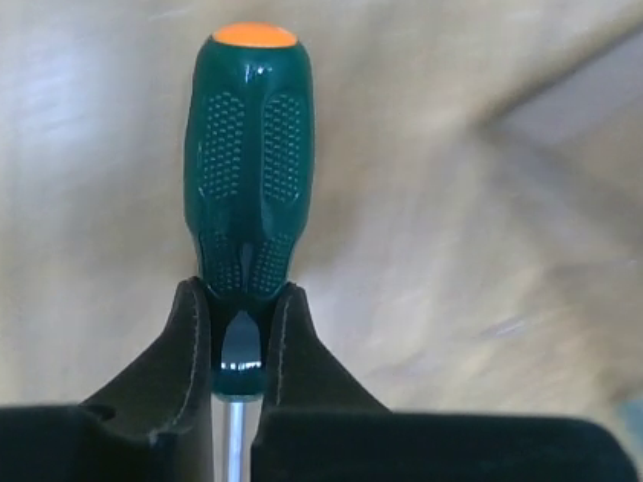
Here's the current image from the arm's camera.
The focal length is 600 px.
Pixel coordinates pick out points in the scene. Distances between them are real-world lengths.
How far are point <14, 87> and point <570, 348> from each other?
16.7 cm
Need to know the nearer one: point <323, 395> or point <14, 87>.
point <323, 395>
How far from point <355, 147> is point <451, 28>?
3.5 cm
